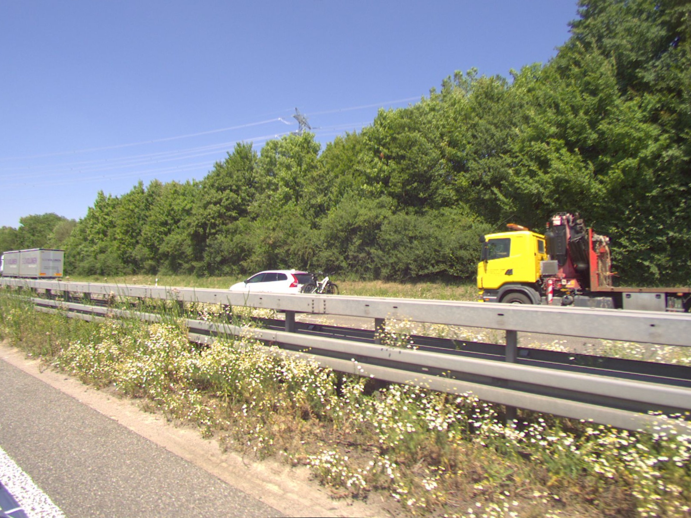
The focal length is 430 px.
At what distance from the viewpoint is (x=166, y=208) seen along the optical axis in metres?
52.0

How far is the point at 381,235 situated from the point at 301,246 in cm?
689

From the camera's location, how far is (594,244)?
13466mm

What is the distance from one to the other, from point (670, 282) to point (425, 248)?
15.6 metres

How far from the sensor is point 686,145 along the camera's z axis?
825 inches

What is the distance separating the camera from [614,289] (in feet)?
41.4

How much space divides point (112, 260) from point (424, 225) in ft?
161

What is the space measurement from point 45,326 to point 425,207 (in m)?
27.6

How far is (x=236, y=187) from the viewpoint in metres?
45.4

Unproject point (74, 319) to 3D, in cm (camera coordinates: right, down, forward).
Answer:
(-549, 120, 845)

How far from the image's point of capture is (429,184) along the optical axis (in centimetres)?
3000

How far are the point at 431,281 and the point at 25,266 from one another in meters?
51.0

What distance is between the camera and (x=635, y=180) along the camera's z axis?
21.4m

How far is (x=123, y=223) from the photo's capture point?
57435 millimetres

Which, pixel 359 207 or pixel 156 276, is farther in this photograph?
pixel 156 276

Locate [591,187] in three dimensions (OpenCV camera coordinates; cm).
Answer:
(1178, -336, 2146)

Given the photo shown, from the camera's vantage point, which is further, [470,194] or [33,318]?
[470,194]

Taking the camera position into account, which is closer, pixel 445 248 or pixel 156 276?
pixel 445 248

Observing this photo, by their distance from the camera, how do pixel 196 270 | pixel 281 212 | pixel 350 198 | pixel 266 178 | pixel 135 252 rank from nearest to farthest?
pixel 350 198, pixel 281 212, pixel 196 270, pixel 266 178, pixel 135 252

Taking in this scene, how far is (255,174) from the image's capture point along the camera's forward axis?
1979 inches

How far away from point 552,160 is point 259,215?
35785mm

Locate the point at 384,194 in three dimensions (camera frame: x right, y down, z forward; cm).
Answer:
(309, -512, 3514)

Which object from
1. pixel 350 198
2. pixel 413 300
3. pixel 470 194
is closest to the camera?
pixel 413 300
